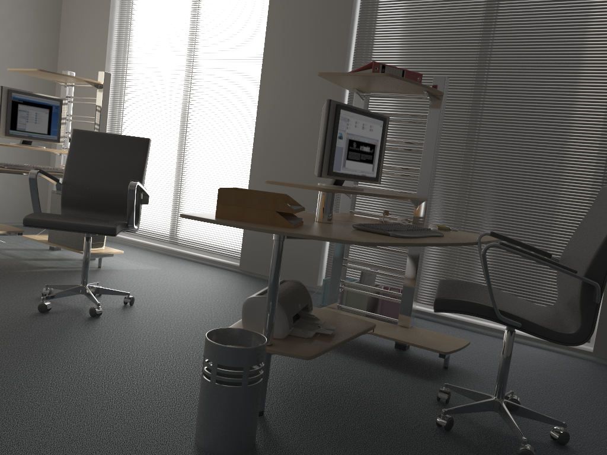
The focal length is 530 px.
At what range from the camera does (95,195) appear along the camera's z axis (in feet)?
10.7

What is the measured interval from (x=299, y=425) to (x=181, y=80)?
4.10 metres

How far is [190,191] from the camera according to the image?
16.6ft

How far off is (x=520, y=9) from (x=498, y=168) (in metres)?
1.07

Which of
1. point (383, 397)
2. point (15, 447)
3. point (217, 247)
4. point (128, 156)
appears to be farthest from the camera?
point (217, 247)

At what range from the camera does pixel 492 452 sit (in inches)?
77.2

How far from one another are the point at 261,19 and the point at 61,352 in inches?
136

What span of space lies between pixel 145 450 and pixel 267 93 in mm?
3378

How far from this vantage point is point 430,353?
3.05m

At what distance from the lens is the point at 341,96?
4.15 metres

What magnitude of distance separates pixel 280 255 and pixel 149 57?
4035 millimetres

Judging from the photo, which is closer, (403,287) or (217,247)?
(403,287)

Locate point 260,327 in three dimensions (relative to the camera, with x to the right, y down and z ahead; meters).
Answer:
(-0.17, 0.40, 2.08)

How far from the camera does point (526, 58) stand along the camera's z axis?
11.6ft

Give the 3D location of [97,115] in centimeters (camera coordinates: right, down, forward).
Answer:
(-169, -92, 431)

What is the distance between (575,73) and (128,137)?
290cm

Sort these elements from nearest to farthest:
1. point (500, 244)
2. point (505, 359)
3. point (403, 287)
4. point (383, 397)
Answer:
point (500, 244)
point (505, 359)
point (383, 397)
point (403, 287)

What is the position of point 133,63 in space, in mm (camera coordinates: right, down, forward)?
(-1794, -1738, 5554)

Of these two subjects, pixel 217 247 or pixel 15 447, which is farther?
pixel 217 247

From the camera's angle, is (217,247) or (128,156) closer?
(128,156)

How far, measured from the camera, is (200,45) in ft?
16.7

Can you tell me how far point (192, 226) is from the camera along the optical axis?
5198mm

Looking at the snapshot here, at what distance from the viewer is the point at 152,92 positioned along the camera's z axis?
526 centimetres
